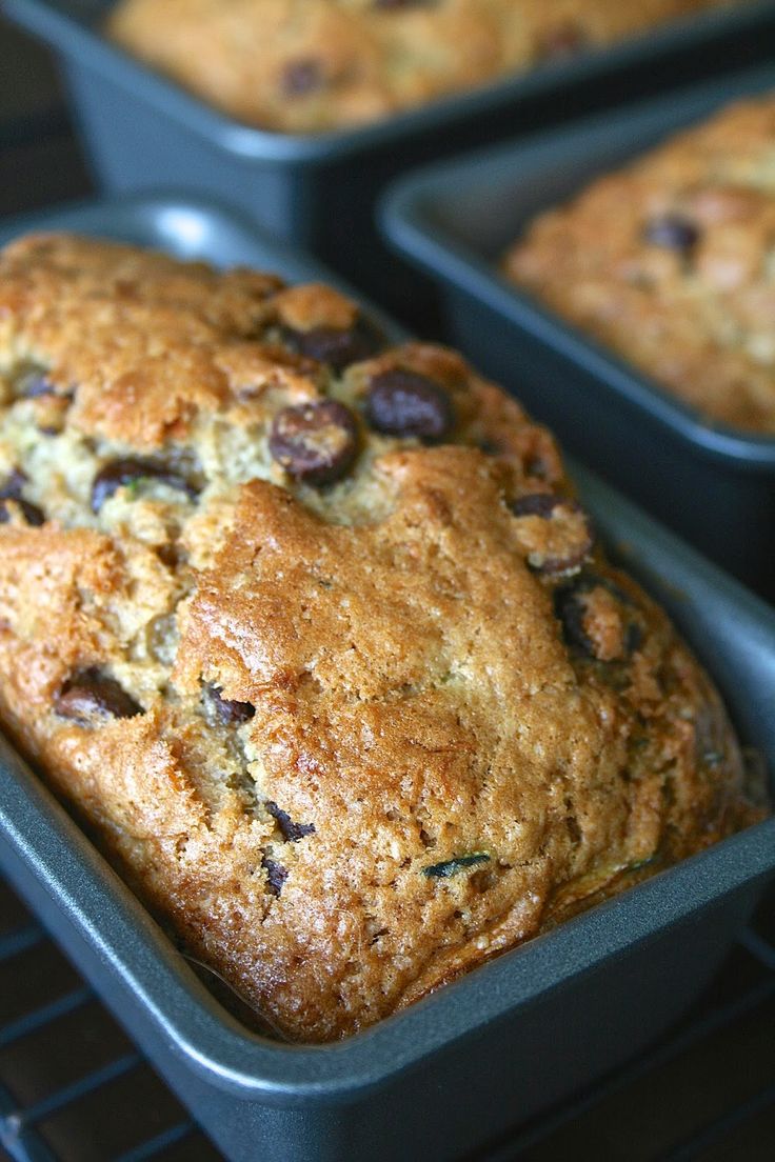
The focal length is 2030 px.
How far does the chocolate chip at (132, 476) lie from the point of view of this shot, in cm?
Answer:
about 23.4 cm
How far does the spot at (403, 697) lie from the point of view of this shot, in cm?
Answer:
about 21.9 cm
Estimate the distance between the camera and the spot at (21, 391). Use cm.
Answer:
about 24.9 cm
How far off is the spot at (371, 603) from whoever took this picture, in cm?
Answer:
about 22.2 cm
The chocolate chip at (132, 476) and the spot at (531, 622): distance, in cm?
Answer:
about 4.9 cm
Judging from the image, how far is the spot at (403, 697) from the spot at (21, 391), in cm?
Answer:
about 6.6 cm
